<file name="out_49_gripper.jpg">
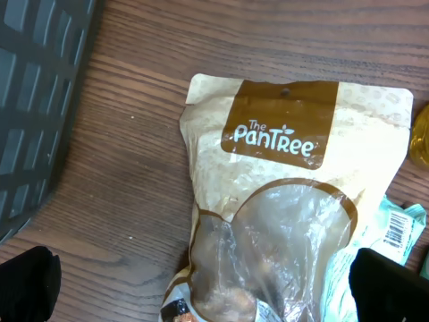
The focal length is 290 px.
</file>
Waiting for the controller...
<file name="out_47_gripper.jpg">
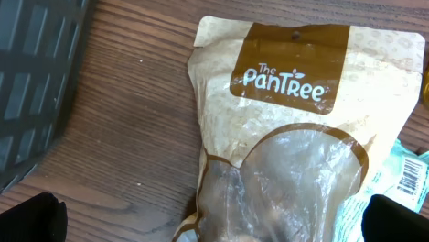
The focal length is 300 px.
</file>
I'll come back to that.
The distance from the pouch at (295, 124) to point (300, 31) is 7 cm.
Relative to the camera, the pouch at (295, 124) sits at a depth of 20 cm.
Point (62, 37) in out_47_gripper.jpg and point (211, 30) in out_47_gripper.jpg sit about 11 cm from each other.
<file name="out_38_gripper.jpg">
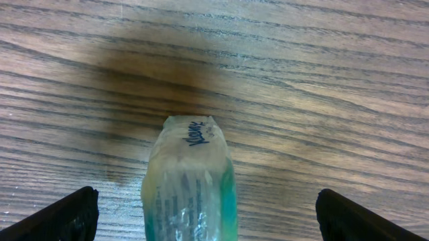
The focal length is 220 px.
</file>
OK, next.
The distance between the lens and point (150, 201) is 6 cm.
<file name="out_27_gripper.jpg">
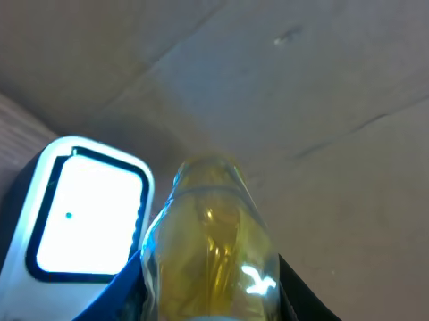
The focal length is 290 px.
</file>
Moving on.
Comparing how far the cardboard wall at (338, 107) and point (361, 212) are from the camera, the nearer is the cardboard wall at (338, 107).
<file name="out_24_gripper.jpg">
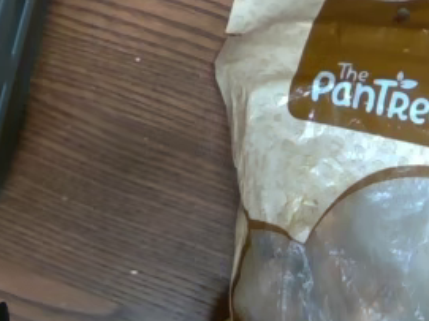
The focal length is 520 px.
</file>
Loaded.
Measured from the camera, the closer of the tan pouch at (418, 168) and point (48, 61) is the tan pouch at (418, 168).
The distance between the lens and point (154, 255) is 26 cm.
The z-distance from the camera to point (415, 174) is 19 cm.
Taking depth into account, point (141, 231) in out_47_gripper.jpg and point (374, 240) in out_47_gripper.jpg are 21 cm apart.
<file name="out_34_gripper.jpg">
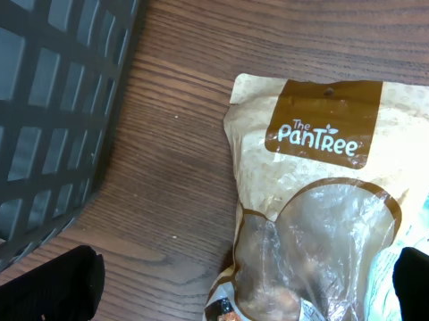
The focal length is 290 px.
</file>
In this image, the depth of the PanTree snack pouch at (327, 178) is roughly 19 cm.
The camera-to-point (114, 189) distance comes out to 27 cm.
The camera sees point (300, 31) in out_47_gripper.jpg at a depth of 21 cm.
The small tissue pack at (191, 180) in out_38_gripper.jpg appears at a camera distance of 6 cm.
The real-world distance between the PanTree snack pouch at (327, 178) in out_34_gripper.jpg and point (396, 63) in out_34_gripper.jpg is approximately 12 cm.
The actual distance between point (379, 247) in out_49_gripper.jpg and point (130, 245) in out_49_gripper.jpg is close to 20 cm.
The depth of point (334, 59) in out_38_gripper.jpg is 11 cm.
